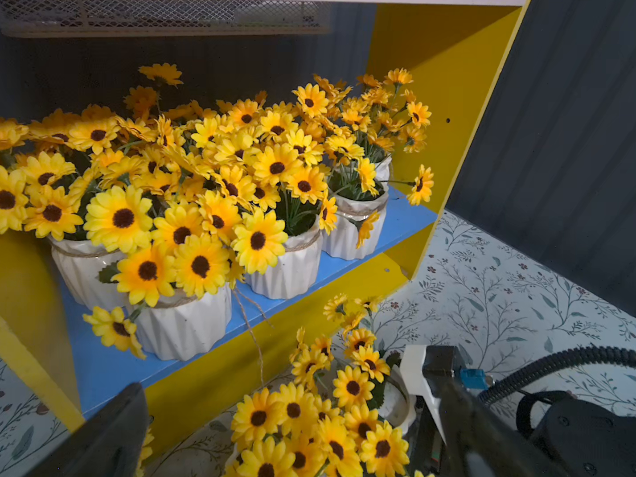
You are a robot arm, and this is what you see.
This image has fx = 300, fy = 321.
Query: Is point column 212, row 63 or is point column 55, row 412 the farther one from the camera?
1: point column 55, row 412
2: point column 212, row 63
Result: 2: point column 212, row 63
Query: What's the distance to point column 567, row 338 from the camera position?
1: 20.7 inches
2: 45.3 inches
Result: 1: 20.7 inches
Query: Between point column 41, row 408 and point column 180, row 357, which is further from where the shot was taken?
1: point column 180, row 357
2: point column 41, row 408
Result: 2: point column 41, row 408
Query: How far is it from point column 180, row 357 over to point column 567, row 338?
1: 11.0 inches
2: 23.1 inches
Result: 2: 23.1 inches
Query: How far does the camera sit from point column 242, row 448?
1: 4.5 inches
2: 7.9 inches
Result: 2: 7.9 inches
